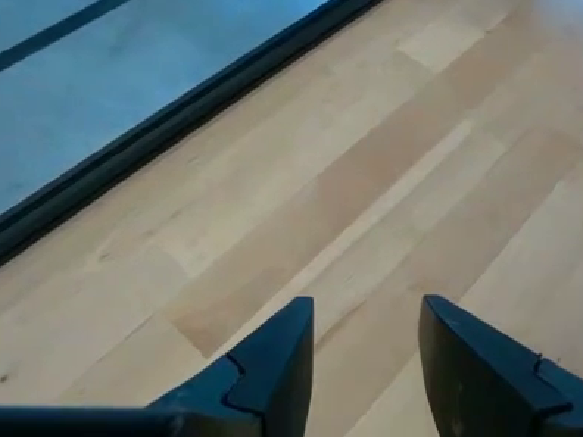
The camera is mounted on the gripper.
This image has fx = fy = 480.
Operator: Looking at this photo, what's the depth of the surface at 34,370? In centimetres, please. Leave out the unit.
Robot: 29.9
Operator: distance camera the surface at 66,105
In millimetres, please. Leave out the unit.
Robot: 1521
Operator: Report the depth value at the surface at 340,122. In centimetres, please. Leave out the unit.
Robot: 40.1
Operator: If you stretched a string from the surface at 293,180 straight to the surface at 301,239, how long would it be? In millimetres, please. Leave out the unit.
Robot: 52
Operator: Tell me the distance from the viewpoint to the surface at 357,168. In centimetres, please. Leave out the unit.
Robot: 37.9
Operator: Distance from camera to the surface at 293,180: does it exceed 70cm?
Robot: no
